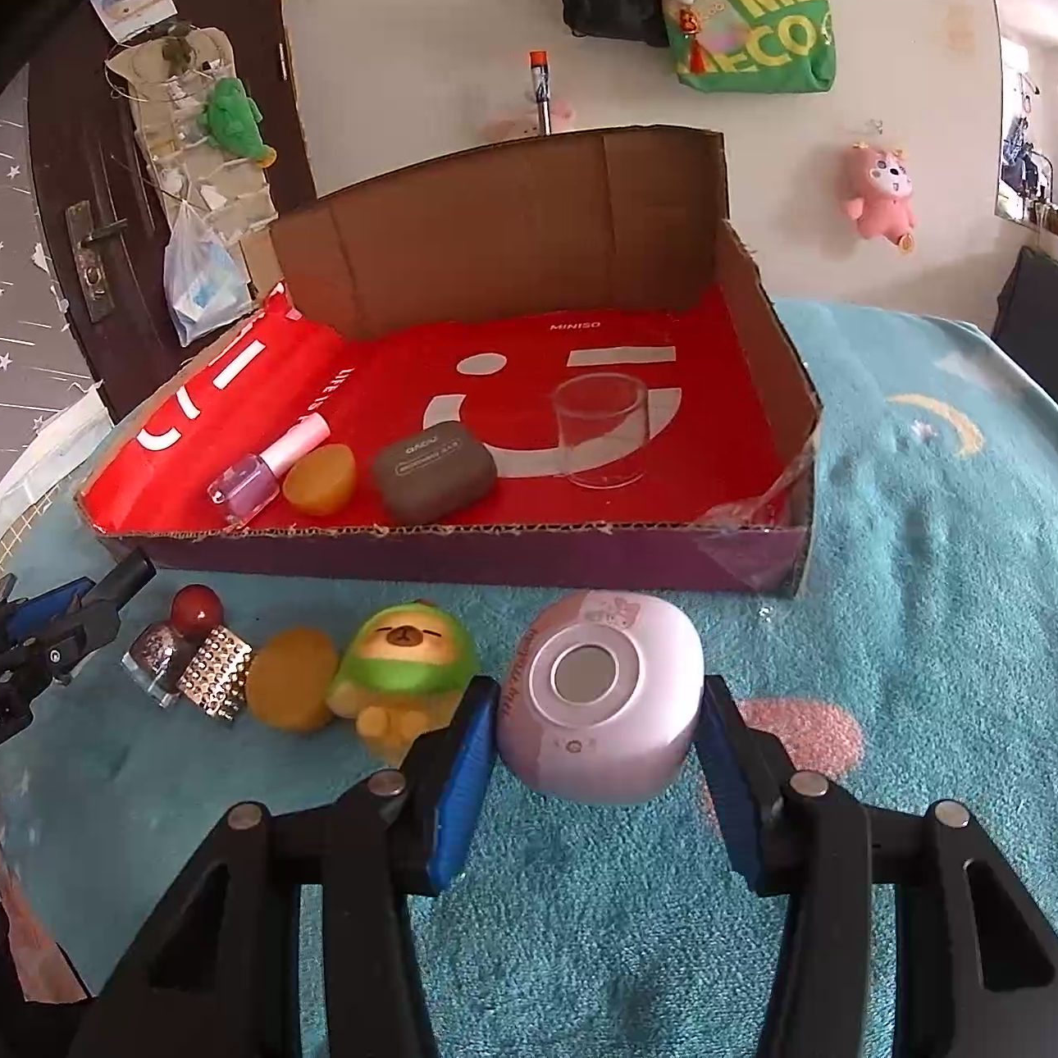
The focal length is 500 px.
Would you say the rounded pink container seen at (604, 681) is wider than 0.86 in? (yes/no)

Yes.

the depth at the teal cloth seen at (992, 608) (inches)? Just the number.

5.6

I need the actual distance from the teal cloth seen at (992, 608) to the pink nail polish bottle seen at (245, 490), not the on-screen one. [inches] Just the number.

13.1

